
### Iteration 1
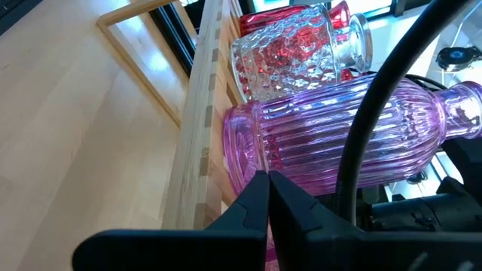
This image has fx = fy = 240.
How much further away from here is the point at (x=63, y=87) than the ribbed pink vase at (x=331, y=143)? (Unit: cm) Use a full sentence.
The extra depth of the point at (x=63, y=87) over the ribbed pink vase at (x=331, y=143) is 10.6 cm.


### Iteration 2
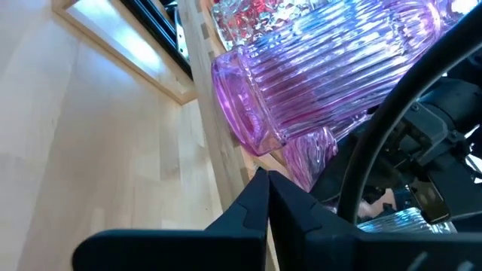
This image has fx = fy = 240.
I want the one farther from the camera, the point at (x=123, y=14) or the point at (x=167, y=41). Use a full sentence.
Of the point at (x=123, y=14) and the point at (x=167, y=41), the more distant from the viewpoint is the point at (x=167, y=41).

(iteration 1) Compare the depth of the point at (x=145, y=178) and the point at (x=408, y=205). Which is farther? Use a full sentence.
Given the point at (x=145, y=178) and the point at (x=408, y=205), the farther one from the lens is the point at (x=145, y=178).

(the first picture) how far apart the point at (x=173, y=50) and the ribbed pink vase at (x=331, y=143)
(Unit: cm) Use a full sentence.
The distance from the point at (x=173, y=50) to the ribbed pink vase at (x=331, y=143) is 42.9 cm.

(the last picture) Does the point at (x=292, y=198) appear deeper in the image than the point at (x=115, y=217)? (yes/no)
No.

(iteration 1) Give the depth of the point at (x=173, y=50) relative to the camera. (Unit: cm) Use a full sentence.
The depth of the point at (x=173, y=50) is 47.3 cm.

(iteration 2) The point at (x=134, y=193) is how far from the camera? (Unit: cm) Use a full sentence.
The point at (x=134, y=193) lies at roughly 27.7 cm from the camera.

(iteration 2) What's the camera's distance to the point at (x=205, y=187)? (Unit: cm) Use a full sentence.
The distance from the camera to the point at (x=205, y=187) comes out to 44.9 cm.

